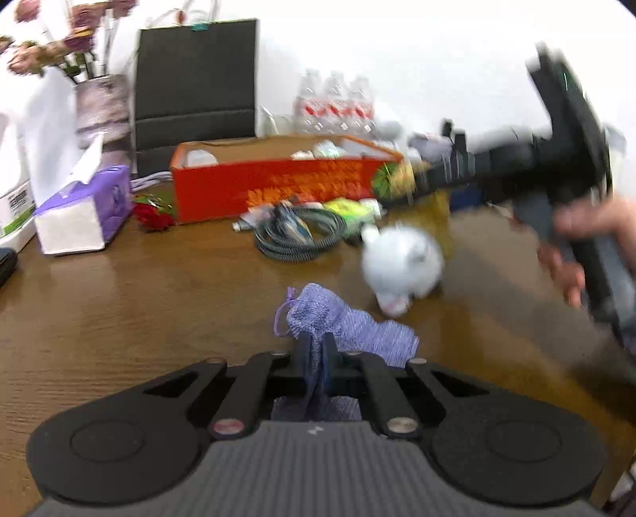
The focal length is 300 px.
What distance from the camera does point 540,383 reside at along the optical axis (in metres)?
0.157

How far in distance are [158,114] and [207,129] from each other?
11.0cm

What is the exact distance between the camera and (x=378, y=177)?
0.389m

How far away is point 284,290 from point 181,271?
3.97 inches

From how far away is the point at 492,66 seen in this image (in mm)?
700

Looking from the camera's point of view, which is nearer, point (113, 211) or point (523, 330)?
point (523, 330)

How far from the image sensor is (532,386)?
156 mm

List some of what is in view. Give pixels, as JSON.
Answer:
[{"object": "purple cloth", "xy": [350, 330]}]

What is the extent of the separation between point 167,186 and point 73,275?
11.15 inches

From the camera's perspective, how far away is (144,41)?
381 mm

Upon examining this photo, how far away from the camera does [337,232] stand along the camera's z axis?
29.0 centimetres

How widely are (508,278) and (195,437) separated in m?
0.321

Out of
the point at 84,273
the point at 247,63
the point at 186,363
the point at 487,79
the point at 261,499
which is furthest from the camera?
the point at 487,79

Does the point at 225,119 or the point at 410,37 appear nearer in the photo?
the point at 225,119

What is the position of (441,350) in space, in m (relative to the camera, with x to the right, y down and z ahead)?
(0.086, 0.059, 0.190)

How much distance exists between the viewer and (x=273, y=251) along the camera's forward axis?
28.0 centimetres

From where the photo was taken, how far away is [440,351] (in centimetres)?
18.9

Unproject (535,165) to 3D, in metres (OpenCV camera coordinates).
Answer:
(0.139, -0.065, 0.144)
